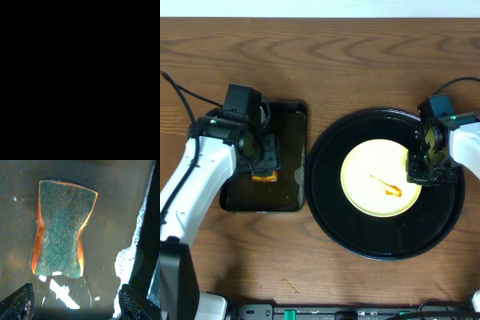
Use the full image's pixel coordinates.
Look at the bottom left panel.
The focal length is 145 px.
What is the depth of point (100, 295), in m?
0.187
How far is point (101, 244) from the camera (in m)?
0.169
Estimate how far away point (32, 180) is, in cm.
14.2
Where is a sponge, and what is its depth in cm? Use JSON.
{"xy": [60, 228], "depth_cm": 13.1}
